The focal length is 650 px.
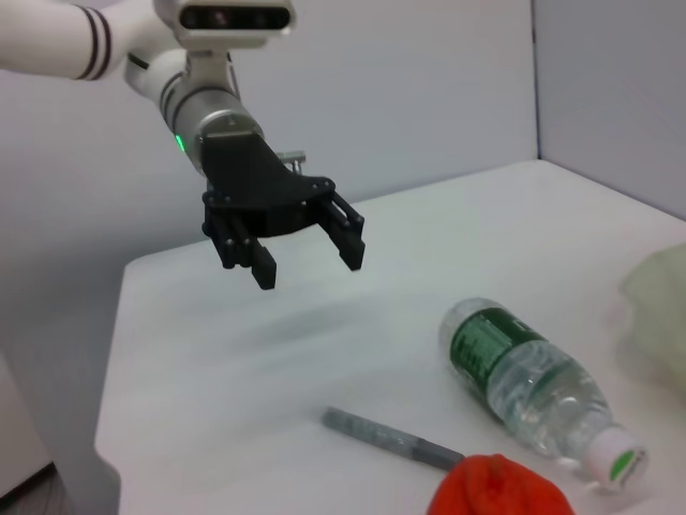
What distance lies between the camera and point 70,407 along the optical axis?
94.5cm

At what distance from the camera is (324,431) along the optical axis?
0.473 metres

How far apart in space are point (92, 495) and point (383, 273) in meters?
0.647

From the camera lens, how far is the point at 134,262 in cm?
83.8

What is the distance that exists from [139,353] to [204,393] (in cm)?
11.3

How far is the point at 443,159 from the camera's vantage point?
924 millimetres

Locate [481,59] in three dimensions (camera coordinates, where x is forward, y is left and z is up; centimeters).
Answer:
(88.0, -17.7, 26.9)

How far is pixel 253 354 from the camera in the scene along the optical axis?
585 millimetres

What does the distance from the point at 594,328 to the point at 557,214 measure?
0.252 m

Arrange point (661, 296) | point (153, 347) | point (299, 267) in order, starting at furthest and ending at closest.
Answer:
point (299, 267), point (153, 347), point (661, 296)

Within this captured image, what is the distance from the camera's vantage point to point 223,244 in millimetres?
399

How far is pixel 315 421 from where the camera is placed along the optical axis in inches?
19.13

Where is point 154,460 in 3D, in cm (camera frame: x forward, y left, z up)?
(47.6, 14.2, -14.7)

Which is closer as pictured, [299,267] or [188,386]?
[188,386]

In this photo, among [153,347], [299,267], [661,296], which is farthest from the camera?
[299,267]

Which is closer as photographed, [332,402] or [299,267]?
[332,402]

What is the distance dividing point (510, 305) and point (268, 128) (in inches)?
16.82

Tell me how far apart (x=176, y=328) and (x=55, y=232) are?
0.299m

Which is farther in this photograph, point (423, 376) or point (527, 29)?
point (527, 29)

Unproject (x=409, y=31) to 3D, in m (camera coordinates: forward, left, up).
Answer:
(0.850, -0.078, 0.296)

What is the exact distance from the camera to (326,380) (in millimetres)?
530

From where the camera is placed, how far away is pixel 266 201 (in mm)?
405

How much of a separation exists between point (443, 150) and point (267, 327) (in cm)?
42.3
